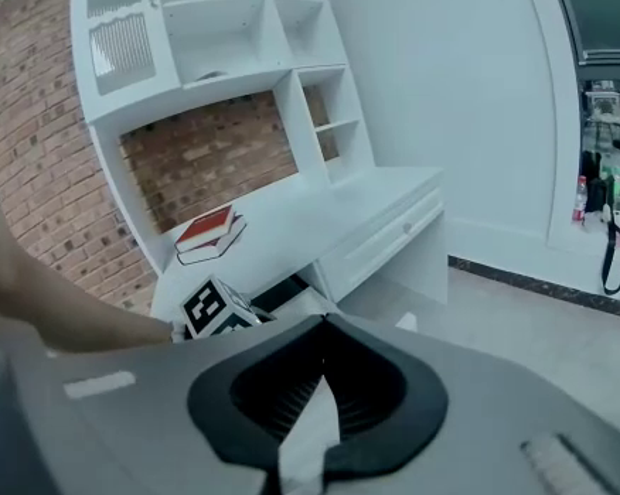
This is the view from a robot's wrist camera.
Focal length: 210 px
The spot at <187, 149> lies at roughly 79.0 cm from the camera.
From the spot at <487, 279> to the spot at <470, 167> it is 66.4 cm.
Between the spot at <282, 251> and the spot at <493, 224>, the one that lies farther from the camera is the spot at <493, 224>.
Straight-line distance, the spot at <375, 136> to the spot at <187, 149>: 102.5 cm.
